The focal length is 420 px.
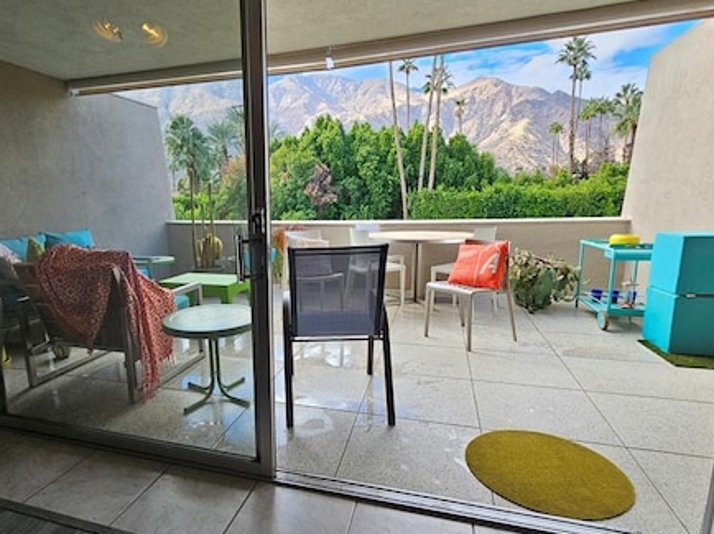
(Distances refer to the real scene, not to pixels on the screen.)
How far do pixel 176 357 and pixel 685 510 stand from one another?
85.7 inches

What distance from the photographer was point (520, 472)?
193cm

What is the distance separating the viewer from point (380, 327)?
2.29 m

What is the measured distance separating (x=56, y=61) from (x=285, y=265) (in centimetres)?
142

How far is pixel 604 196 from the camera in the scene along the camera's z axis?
8.19 metres

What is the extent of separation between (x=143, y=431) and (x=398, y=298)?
11.1ft

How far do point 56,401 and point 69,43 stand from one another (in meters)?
1.75

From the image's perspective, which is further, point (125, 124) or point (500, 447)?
point (500, 447)

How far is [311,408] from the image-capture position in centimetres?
239

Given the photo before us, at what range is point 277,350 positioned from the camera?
10.7 feet

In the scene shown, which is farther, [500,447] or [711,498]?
[500,447]

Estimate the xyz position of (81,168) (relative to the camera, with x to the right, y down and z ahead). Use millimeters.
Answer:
(-1307, -465, 1820)

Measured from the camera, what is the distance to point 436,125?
9.55m

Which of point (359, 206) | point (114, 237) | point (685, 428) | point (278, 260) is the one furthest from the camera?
point (359, 206)

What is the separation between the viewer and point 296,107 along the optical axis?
9.28 metres

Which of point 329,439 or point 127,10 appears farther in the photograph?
point 329,439

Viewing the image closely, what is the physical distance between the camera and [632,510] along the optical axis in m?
1.74

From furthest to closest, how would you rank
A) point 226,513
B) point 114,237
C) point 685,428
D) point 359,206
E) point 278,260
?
1. point 359,206
2. point 278,260
3. point 685,428
4. point 114,237
5. point 226,513

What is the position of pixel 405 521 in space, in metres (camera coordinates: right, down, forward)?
(0.16, 0.95, 1.57)

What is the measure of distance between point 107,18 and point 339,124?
7.58m

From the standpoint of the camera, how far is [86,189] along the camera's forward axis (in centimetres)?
182

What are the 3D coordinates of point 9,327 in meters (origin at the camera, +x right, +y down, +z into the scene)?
(-1.85, 0.32, 1.96)

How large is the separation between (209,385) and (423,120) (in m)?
9.20
